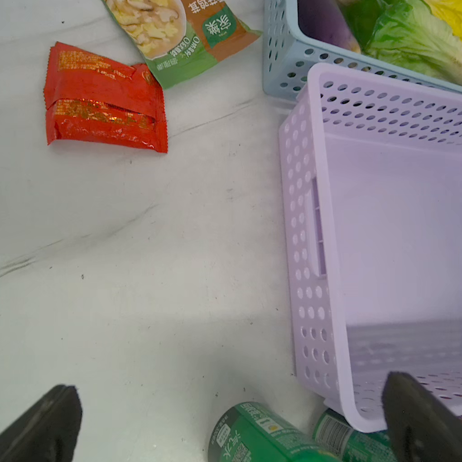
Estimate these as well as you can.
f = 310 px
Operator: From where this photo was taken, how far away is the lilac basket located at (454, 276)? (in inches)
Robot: 13.8 inches.
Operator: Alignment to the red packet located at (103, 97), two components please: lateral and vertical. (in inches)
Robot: Left 3.4 inches, up 2.4 inches.
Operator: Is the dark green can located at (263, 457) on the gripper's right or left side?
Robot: Right.
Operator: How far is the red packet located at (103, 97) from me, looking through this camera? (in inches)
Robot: 9.8 inches.
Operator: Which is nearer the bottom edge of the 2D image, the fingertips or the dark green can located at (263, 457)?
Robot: The dark green can located at (263, 457).
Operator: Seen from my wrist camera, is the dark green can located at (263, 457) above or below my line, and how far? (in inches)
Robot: Down 4.1 inches.
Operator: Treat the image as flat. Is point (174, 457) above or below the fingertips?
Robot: Below.
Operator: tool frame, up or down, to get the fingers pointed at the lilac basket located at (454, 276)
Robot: Down.
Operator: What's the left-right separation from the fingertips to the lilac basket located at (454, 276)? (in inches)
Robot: Right 11.1 inches.
